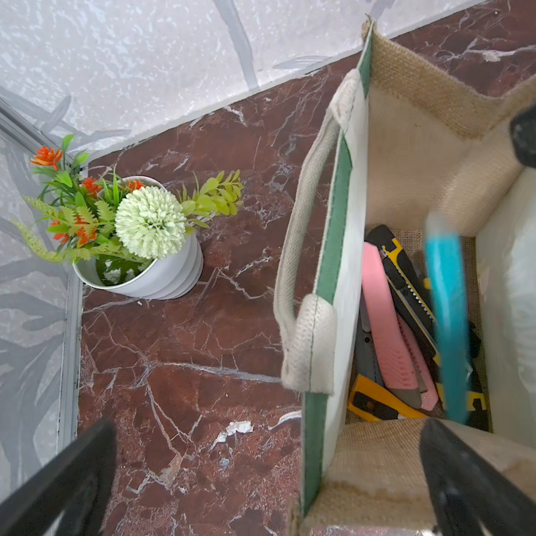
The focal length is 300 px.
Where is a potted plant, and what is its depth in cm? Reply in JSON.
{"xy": [122, 228], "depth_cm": 26.9}
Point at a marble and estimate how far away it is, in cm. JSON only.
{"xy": [181, 362], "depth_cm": 38.7}
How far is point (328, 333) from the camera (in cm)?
14.3
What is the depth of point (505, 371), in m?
0.246
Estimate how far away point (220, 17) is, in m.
0.440
